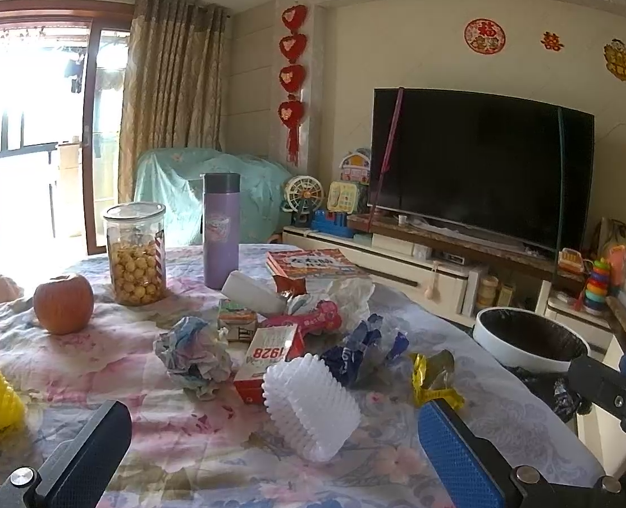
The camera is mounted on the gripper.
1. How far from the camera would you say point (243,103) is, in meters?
about 2.74 m
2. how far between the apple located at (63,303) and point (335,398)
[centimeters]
about 36 cm
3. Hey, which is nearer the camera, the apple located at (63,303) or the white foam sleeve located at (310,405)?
the white foam sleeve
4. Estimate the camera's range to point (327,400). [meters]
about 0.25 m
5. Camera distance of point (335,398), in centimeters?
about 26 cm
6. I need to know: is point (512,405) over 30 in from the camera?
no
